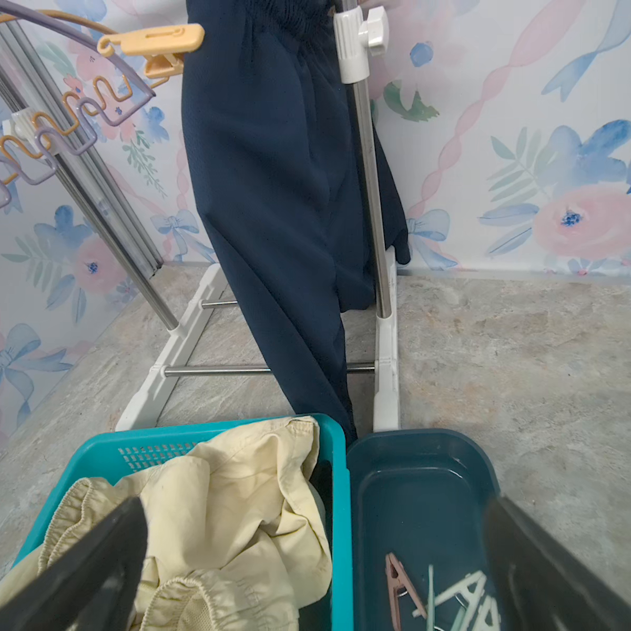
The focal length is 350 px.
in-plane offset from the gripper's centerline to the light orange clothespin at (161, 44)	98mm left, 128mm up
depth reading for the light orange clothespin at (161, 44)	209mm
